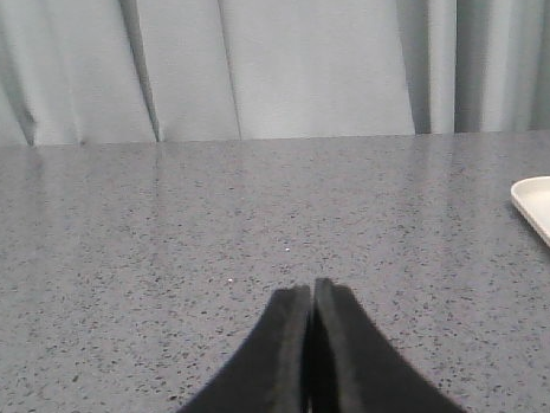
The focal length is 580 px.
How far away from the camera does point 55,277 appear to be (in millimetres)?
361

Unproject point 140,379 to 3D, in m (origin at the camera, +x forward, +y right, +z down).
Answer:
(0.264, -0.059, 0.076)

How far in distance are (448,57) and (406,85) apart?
5.2 cm

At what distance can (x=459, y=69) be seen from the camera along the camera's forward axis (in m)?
0.616

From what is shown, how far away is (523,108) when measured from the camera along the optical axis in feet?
2.090

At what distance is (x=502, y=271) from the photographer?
1.079 feet

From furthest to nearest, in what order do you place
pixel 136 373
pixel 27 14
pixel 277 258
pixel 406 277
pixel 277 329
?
pixel 27 14 → pixel 277 258 → pixel 406 277 → pixel 136 373 → pixel 277 329

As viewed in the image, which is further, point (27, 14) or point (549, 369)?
point (27, 14)

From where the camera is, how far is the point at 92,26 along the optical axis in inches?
23.22

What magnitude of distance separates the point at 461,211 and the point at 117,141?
0.390 m

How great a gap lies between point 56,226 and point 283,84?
0.928 ft

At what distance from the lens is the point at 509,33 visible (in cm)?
58.7

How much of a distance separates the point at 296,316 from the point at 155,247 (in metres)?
0.303

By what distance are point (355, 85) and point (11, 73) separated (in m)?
0.366

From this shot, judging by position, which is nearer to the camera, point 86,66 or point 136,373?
point 136,373

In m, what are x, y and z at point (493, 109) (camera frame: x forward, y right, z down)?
(0.621, 0.239, -0.106)

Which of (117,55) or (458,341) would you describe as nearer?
(458,341)

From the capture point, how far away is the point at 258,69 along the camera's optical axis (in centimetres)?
61.0

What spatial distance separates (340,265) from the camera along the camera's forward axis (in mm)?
350

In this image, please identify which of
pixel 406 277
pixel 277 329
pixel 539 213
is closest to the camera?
pixel 277 329

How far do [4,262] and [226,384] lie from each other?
34.9 centimetres

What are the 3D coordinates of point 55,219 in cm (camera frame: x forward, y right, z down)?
(45.0, -16.5, 0.9)

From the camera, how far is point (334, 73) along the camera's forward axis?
604 mm
